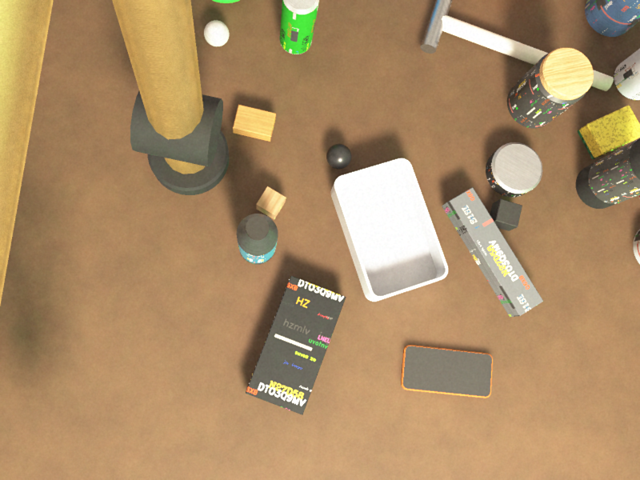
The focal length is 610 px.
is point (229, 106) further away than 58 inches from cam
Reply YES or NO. NO
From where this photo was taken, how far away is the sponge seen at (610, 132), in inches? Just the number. 39.7
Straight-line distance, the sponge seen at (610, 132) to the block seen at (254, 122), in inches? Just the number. 22.8
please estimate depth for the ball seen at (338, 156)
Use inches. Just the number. 37.4
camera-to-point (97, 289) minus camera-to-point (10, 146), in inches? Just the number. 24.6
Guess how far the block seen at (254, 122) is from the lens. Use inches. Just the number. 37.7
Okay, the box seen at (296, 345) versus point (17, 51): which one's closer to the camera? point (17, 51)
